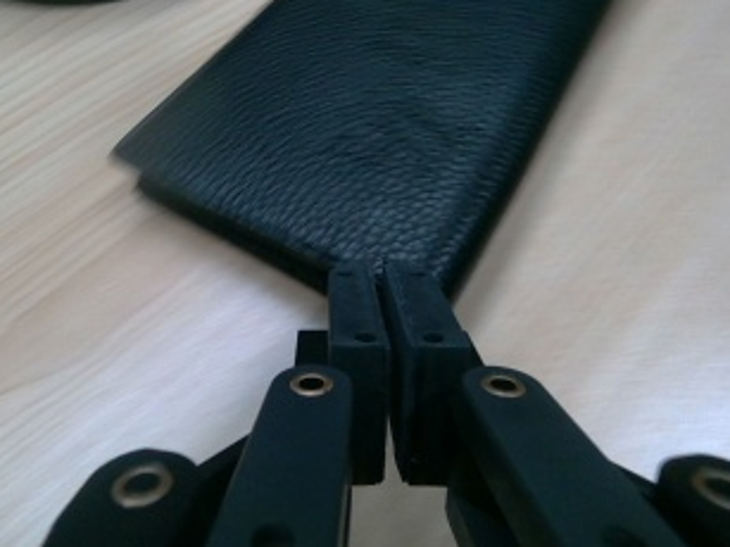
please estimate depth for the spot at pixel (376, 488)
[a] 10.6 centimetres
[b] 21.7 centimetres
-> [a] 10.6 centimetres
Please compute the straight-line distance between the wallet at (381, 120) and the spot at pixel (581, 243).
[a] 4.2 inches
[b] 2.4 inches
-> [b] 2.4 inches
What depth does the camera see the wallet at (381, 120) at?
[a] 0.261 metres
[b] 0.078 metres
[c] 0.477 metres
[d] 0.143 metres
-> [d] 0.143 metres
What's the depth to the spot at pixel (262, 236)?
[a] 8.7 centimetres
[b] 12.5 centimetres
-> [b] 12.5 centimetres
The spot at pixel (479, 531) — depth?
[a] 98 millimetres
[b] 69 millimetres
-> [b] 69 millimetres
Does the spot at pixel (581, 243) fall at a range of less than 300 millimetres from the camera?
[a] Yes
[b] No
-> [a] Yes
